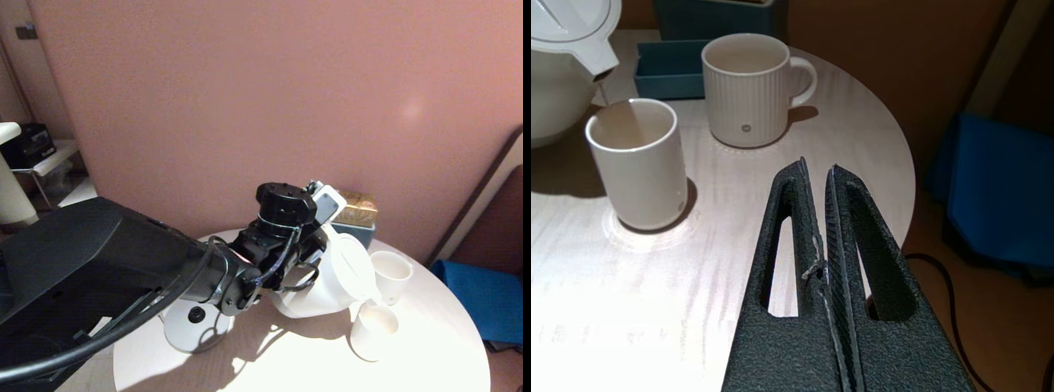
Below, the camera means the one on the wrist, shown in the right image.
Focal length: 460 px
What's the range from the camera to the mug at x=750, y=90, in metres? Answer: 0.442 m
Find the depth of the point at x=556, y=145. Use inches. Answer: 19.8 in
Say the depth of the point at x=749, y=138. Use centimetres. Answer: 48.2 cm
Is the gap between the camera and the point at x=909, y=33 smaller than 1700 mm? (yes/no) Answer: yes
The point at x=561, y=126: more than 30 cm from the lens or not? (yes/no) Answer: yes
